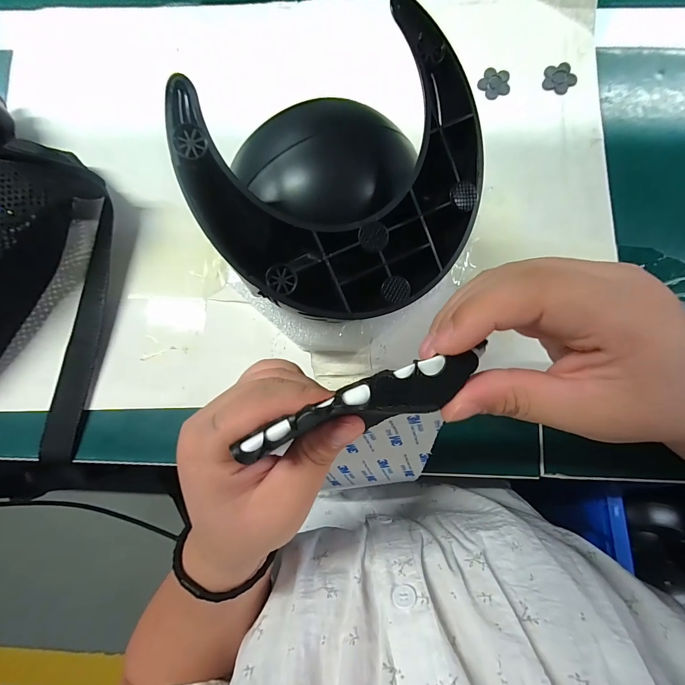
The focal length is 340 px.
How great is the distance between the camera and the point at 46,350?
0.874ft

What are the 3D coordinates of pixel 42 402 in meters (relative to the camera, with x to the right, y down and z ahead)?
(-0.219, 0.046, 0.257)

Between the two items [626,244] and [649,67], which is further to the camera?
[649,67]

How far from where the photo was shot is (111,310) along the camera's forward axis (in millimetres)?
268

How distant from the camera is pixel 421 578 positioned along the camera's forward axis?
0.184 m

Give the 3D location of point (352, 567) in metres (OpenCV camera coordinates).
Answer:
(0.007, 0.141, 0.202)

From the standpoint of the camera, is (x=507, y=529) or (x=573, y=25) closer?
(x=507, y=529)

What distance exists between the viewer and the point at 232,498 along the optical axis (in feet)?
0.452

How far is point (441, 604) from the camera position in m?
0.175

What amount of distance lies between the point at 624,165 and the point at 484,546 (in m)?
0.303

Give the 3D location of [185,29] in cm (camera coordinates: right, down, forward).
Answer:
(-13.4, -26.8, 31.4)

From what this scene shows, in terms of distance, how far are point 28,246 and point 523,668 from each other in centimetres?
38.8

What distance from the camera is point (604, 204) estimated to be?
0.259 metres

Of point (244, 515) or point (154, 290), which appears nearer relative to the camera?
point (244, 515)

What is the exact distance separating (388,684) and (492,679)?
48 mm

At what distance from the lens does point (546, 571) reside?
17.0cm

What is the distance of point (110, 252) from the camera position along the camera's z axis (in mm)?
266

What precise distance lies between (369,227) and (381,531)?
0.208m

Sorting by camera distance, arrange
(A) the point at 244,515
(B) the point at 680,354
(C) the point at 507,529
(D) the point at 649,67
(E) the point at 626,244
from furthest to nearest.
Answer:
(D) the point at 649,67
(E) the point at 626,244
(C) the point at 507,529
(A) the point at 244,515
(B) the point at 680,354

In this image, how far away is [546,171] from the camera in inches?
10.55

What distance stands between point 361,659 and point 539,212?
316mm

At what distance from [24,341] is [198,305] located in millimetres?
136

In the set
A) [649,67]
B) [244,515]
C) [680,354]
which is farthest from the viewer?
[649,67]
